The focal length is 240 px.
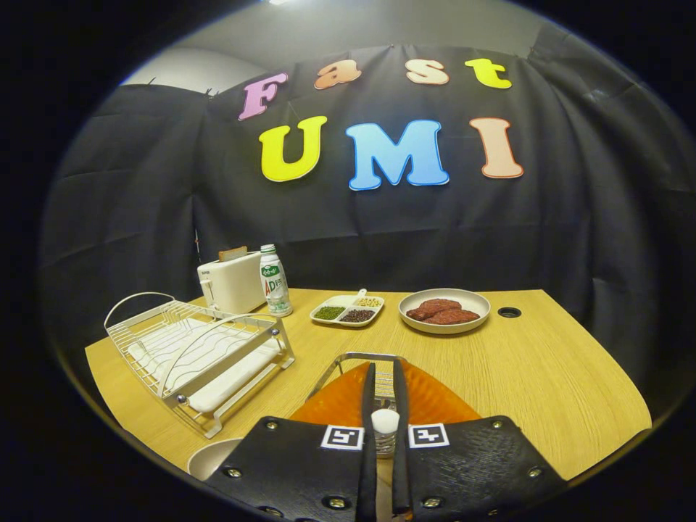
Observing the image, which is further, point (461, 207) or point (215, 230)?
point (215, 230)

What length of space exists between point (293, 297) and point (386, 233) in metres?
0.392

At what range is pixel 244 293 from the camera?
22.75 inches

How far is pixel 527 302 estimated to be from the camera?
18.82 inches

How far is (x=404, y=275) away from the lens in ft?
2.670

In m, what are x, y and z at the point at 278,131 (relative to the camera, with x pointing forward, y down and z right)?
(0.816, -0.608, -0.312)

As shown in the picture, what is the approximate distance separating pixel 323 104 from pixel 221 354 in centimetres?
100.4

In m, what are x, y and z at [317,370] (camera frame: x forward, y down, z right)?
(0.341, 0.197, -0.056)

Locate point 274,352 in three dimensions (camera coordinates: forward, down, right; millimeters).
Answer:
(355, 170, -128)

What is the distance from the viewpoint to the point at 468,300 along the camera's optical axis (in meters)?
0.515

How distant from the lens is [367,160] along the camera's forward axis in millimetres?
767

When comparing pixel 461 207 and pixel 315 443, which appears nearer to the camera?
pixel 315 443

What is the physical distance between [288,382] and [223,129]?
1.236m

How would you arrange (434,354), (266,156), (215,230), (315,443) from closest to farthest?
1. (315,443)
2. (434,354)
3. (266,156)
4. (215,230)

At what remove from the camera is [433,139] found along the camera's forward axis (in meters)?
0.699

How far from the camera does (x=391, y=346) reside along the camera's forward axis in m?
0.395

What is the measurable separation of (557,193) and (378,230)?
69.3 cm

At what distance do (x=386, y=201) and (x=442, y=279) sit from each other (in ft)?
1.216

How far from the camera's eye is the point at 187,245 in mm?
964

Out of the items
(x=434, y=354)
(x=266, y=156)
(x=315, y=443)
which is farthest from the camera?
(x=266, y=156)

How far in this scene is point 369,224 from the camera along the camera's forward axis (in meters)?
0.810

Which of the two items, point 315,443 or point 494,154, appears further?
point 494,154

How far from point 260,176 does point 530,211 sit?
1036mm
